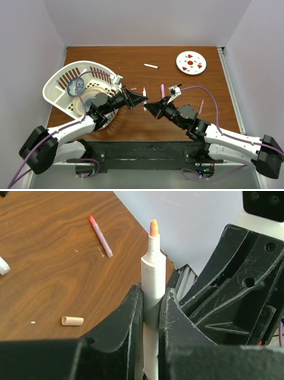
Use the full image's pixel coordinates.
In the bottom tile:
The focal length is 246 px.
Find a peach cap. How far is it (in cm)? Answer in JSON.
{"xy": [72, 321], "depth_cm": 36.6}
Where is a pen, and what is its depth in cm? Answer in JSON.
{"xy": [150, 269], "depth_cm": 12.1}
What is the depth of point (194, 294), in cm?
17.8
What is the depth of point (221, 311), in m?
0.177
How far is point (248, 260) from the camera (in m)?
0.186
